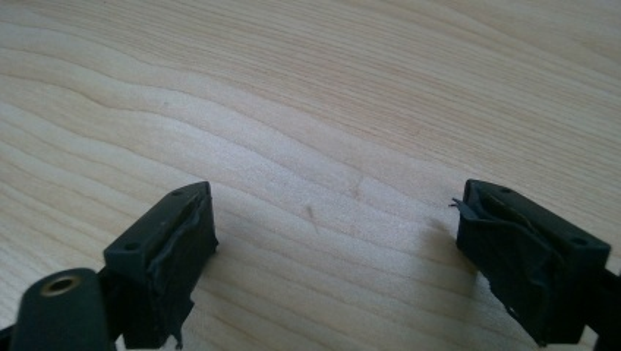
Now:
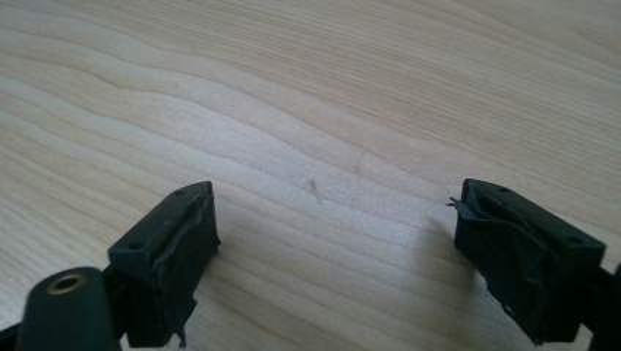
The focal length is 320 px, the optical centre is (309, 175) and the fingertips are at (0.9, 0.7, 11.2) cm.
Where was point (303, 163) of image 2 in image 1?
[300, 187]
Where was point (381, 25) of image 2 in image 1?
[380, 37]
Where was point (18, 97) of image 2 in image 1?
[1, 118]
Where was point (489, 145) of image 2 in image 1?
[494, 165]
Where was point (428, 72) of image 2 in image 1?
[429, 87]
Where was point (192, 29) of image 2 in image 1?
[183, 43]
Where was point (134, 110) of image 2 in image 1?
[122, 131]
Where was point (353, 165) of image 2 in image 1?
[351, 190]
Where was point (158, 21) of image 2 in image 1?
[148, 34]
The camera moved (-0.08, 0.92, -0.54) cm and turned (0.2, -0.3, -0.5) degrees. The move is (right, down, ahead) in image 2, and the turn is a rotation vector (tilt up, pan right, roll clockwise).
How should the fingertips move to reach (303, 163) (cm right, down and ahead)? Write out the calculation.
Same point in image 1: (300, 187)
Lens distortion: small
Without the rotation = (300, 187) rotated by (-0.2, 0.3, 0.5) degrees = (302, 188)
Parallax in y = 188 − 163 = 25 px
Pixels from centre = 188 − 175 = 13 px
Depth = (focal length × move down − pixels from centre × move ahead) / parallax = (320 × 0.92 − 13 × (-0.54)) / 25 = (294.4 − (-7.02)) / 25 = 301.42 / 25 = 12.1 cm
Right of the camera = (x − centre x) × depth / focal length = (303 − 309) × 12.1 / 320 = -0.2 cm
Down from the camera = (y − centre y) × depth / focal length = (163 − 175) × 12.1 / 320 = -0.5 cm
Offset = (right, down, depth) − fingertips = (-0.2, -0.5, 12.1) − (0.9, 0.7, 11.2) = (-1.1, -1.2, 0.9) cm
Between the fingers? maybe
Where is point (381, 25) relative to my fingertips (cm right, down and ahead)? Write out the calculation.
Same point in image 1: (380, 37)
Lens distortion: small
Without the rotation = (380, 37) rotated by (-0.2, 0.3, 0.5) degrees = (383, 39)
Parallax in y = 39 − 25 = 14 px
Pixels from centre = 39 − 175 = -136 px
Depth = (focal length × move down − pixels from centre × move ahead) / parallax = (320 × 0.92 − (-136) × (-0.54)) / 14 = (294.4 − 73.44) / 14 = 220.96 / 14 = 15.8 cm
Right of the camera = (x − centre x) × depth / focal length = (381 − 309) × 15.8 / 320 = 3.6 cm
Down from the camera = (y − centre y) × depth / focal length = (25 − 175) × 15.8 / 320 = -7.4 cm
Offset = (right, down, depth) − fingertips = (3.6, -7.4, 15.8) − (0.9, 0.7, 11.2) = (2.7, -8.1, 4.6) cm
Between the fingers? no
